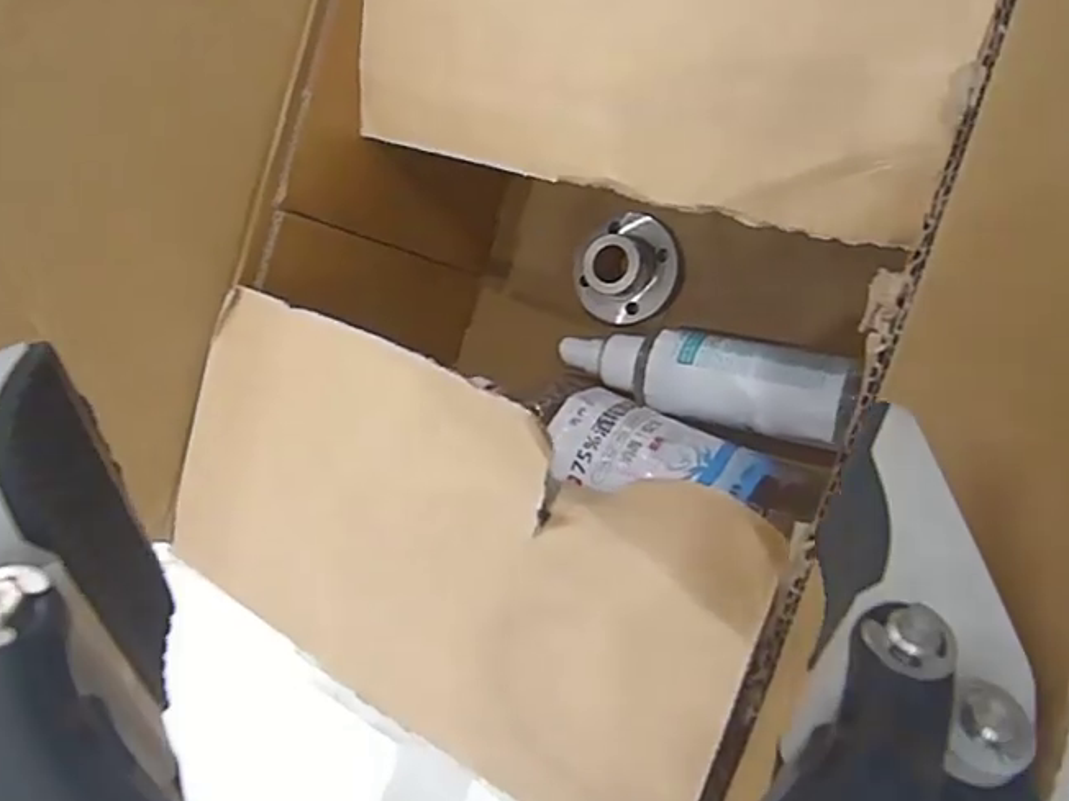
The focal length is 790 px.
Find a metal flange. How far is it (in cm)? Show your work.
Location: (625, 272)
Edges: (577, 295), (679, 250)
Size in the image = √((679 - 577)² + (295 - 250)²) = 111 px
Physical size ≈ 5.4 cm
Distance from the camera = focal length · physical size / size in the image = 790 · 5.4 / 111 = 38.4 cm
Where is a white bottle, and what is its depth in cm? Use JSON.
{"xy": [746, 375], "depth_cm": 31.7}
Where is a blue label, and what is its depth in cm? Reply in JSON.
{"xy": [643, 454], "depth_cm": 31.4}
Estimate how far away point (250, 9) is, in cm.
27.6
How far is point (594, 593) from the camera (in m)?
0.219
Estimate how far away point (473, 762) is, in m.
0.237
